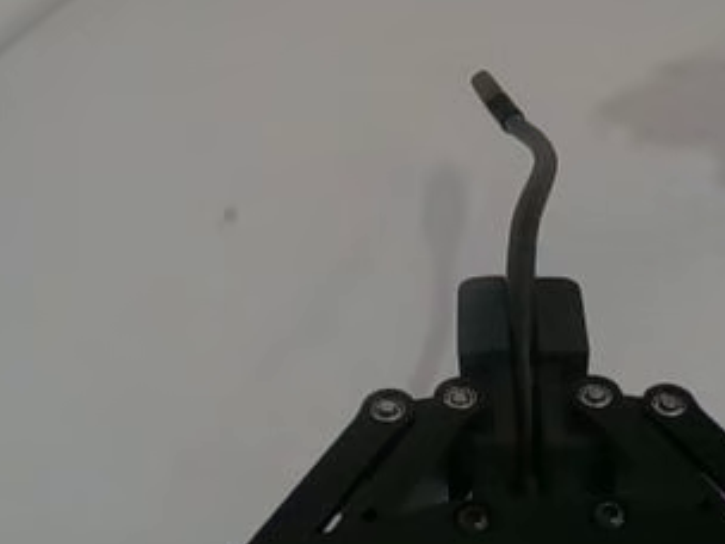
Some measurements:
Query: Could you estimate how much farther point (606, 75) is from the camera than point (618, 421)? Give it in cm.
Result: 16.8 cm
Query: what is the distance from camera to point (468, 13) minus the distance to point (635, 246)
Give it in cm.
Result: 9.0 cm
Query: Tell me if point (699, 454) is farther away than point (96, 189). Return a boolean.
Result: false
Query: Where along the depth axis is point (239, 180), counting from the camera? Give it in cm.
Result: 33.1 cm
